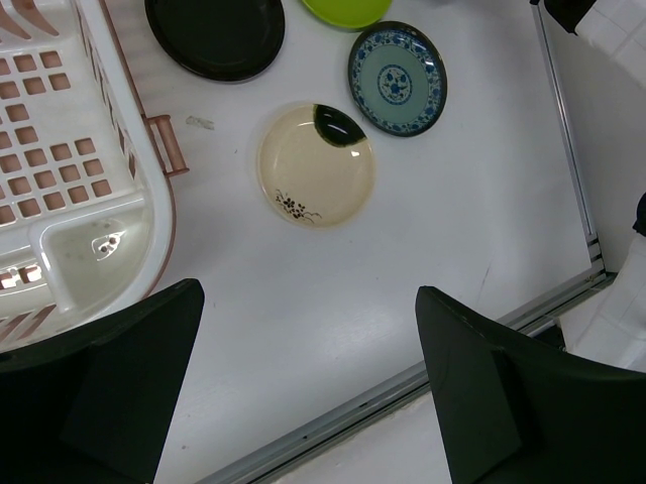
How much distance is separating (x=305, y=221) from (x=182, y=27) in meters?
0.252

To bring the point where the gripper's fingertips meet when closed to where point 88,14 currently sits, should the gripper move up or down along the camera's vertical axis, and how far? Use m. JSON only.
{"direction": "up", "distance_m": 0.170}

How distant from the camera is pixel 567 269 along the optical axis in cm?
66.0

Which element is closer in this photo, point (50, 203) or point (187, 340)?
point (187, 340)

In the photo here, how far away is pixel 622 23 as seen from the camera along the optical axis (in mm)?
365

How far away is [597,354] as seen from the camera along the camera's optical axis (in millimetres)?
451

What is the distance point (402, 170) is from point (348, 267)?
15.2cm

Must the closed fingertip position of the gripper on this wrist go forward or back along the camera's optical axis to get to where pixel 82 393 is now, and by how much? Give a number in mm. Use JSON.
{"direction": "back", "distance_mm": 71}

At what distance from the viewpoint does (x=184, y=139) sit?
17.33 inches

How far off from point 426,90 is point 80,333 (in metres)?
0.550

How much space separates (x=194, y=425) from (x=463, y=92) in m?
0.569

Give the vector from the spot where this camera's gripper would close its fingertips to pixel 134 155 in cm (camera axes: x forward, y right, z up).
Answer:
(13.5, -13.0, 8.2)

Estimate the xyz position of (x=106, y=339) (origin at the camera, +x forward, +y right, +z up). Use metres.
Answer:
(0.088, -0.049, -0.021)

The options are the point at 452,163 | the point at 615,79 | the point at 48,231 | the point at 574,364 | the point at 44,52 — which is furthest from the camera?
the point at 615,79

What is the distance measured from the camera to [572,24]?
15.70 inches

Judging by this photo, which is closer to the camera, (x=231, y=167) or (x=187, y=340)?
(x=187, y=340)

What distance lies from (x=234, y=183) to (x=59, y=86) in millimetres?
193

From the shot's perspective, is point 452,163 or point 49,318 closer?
point 49,318

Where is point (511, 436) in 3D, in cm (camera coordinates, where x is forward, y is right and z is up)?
(7.3, 3.5, -3.5)

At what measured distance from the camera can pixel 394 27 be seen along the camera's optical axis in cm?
52.0

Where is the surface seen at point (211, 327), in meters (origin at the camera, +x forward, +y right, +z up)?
(0.454, -0.128, -0.094)

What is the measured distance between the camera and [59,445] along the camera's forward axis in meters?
0.072

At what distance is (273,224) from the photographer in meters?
0.477

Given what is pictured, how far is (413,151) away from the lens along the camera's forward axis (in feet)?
1.788

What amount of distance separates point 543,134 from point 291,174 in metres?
0.436

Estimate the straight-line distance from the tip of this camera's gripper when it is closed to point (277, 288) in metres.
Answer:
0.336

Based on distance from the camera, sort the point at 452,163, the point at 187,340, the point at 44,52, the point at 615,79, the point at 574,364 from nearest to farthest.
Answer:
the point at 574,364
the point at 187,340
the point at 44,52
the point at 452,163
the point at 615,79
